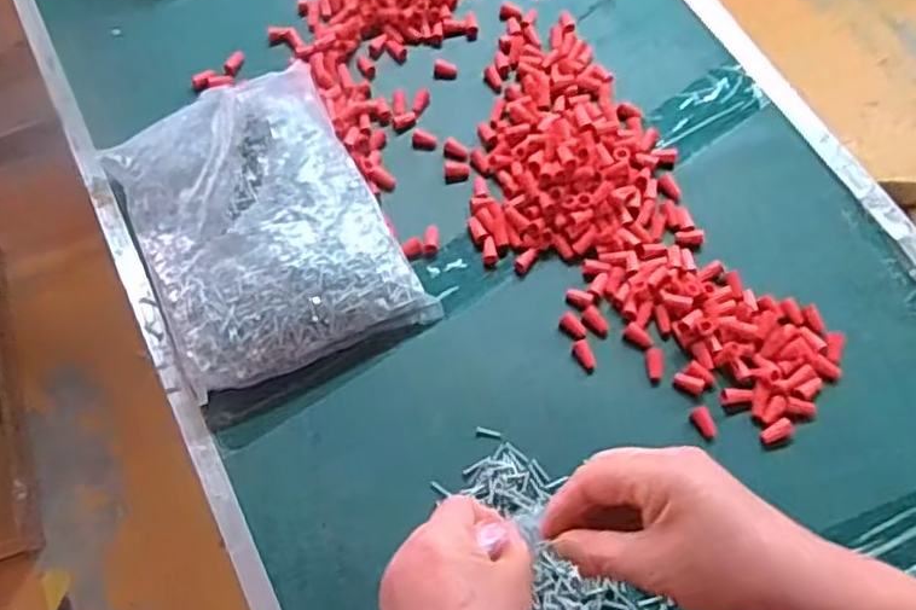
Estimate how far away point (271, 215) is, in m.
0.61
